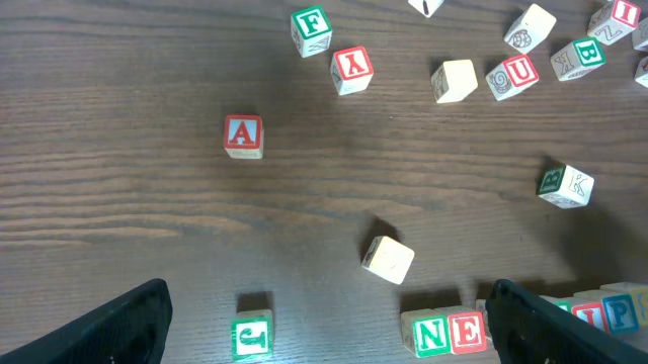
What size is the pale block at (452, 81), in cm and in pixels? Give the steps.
Actual span: about 4.0 cm
Endpoints: (432, 86), (474, 76)
Apparent span = sqrt((474 - 432)^2 + (86 - 76)^2) = 43 px
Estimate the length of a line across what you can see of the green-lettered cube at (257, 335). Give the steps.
Actual span: about 3.0 cm
Endpoints: (232, 337), (272, 334)
Apparent span = sqrt((272 - 232)^2 + (337 - 334)^2) = 40 px
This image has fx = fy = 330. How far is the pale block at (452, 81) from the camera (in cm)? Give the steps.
Distance = focal length * actual span / apparent span = 330 * 4.0 / 43 = 30.7 cm
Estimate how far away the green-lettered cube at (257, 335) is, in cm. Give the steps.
Distance = focal length * actual span / apparent span = 330 * 3.0 / 40 = 24.8 cm
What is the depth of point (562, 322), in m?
0.067
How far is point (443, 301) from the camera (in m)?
0.299
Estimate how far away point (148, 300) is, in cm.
8.5
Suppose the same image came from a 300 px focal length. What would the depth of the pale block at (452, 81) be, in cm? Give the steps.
Distance = focal length * actual span / apparent span = 300 * 4.0 / 43 = 27.9 cm
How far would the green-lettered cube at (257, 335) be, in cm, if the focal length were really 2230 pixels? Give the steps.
Distance = focal length * actual span / apparent span = 2230 * 3.0 / 40 = 167.2 cm
